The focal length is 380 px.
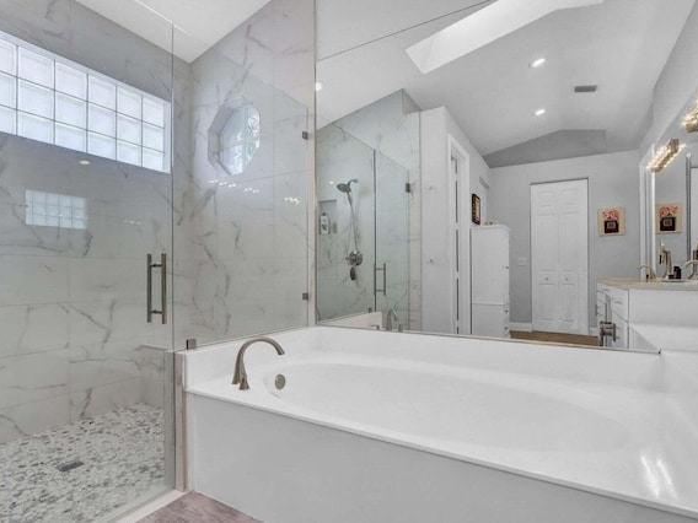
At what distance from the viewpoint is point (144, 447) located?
1.99m

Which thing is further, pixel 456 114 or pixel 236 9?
pixel 236 9

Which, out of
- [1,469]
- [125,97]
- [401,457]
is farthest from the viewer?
[125,97]

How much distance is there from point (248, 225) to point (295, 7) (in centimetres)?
154

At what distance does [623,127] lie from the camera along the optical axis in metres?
1.68

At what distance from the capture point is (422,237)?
2.18 metres

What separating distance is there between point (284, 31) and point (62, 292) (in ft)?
7.45

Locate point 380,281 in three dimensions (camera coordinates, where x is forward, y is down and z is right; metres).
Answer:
(2.42, 0.13, 0.19)

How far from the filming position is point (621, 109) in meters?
1.67

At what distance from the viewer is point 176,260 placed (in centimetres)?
235

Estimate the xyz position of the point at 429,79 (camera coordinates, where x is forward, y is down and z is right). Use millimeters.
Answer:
(2117, -999, 437)

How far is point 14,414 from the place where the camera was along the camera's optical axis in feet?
6.72

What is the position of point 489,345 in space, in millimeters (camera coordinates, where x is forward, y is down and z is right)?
(1945, 421, 699)

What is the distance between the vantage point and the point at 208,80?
2619 mm

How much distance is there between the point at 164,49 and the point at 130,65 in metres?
0.36

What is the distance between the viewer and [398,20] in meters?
2.24

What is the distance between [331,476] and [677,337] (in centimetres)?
146

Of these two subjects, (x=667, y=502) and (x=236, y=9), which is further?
(x=236, y=9)

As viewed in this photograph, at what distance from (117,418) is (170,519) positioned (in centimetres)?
119

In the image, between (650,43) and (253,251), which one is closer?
(650,43)

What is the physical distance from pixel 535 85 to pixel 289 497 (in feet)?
6.67

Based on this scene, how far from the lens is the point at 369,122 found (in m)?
2.43

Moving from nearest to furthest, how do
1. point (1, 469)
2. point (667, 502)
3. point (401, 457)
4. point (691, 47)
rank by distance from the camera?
point (667, 502) → point (401, 457) → point (691, 47) → point (1, 469)
